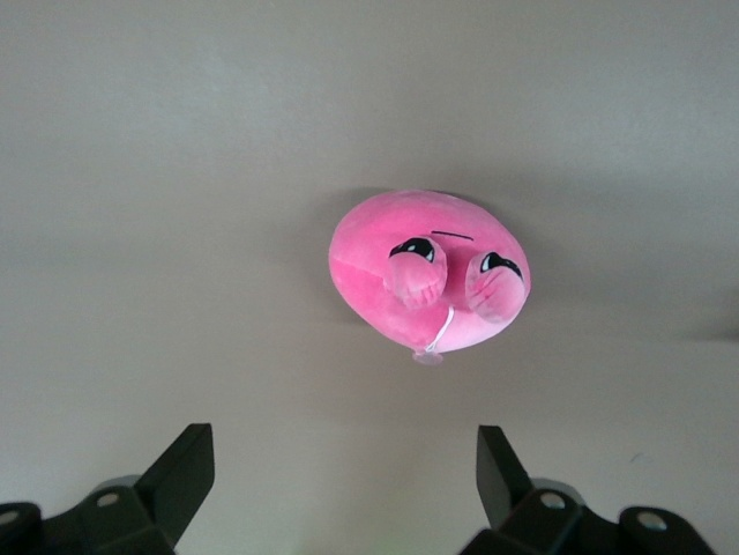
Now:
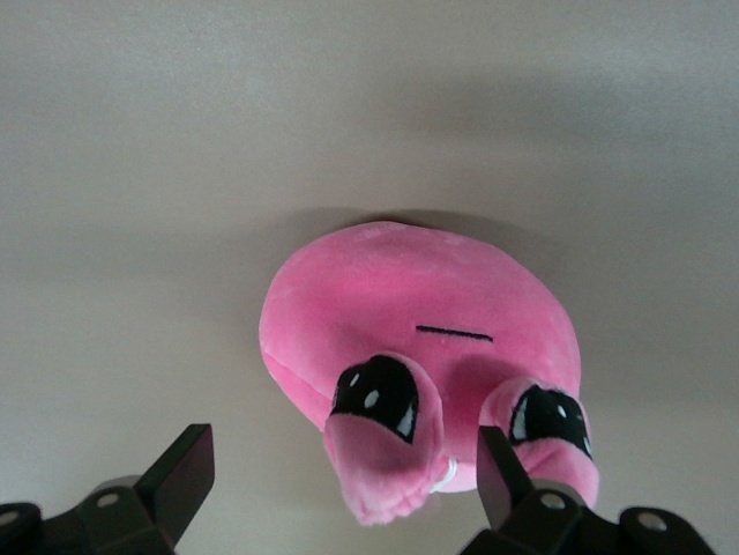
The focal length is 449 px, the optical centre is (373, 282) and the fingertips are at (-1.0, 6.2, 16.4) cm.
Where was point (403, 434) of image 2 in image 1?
[428, 259]
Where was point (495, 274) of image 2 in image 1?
[476, 213]
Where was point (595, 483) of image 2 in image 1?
[521, 289]
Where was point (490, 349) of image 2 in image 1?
[471, 244]
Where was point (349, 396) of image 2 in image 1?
[399, 250]
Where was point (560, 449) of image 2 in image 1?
[503, 270]
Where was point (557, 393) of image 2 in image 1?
[507, 259]
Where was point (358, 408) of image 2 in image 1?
[405, 250]
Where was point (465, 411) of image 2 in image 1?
[458, 275]
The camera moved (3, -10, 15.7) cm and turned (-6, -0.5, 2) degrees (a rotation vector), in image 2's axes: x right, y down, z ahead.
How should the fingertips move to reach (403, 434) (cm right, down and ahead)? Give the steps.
Same point in image 1: (428, 259)
Lens distortion: small
Without the rotation = (428, 259) rotated by (6, 0.5, -2) degrees = (431, 209)
Shift in y = 209 − 434 = -225 px
Pixels from centre = 209 − 282 = -73 px
Depth = (focal length × move down − pixels from centre × move ahead) ÷ shift = (449 × (-10) − (-73) × 15.7) ÷ (-225) = (-4490 − (-1146.1)) ÷ (-225) = -3343.9 ÷ (-225) = 14.9 cm
Right of the camera = (x − centre x) × depth ÷ focal length = (403 − 373) × 14.9 ÷ 449 = 1.0 cm
Down from the camera = (y − centre y) × depth ÷ focal length = (434 − 282) × 14.9 ÷ 449 = 5.0 cm
Offset = (right, down, depth) − fingertips = (1.0, 5.0, 14.9) − (-1.0, 6.2, 16.4) = (2.0, -1.2, -1.5) cm
Between the fingers? maybe
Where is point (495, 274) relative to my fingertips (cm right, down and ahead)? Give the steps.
Same point in image 1: (476, 213)
Lens distortion: small
Without the rotation = (476, 213) rotated by (6, 0.5, -2) degrees = (479, 160)
Shift in y = 160 − 274 = -114 px
Pixels from centre = 160 − 282 = -122 px
Depth = (focal length × move down − pixels from centre × move ahead) ÷ shift = (449 × (-10) − (-122) × 15.7) ÷ (-114) = (-4490 − (-1915.4)) ÷ (-114) = -2574.6 ÷ (-114) = 22.6 cm
Right of the camera = (x − centre x) × depth ÷ focal length = (495 − 373) × 22.6 ÷ 449 = 6.1 cm
Down from the camera = (y − centre y) × depth ÷ focal length = (274 − 282) × 22.6 ÷ 449 = -0.4 cm
Offset = (right, down, depth) − fingertips = (6.1, -0.4, 22.6) − (-1.0, 6.2, 16.4) = (7.1, -6.6, 6.2) cm
Between the fingers? no
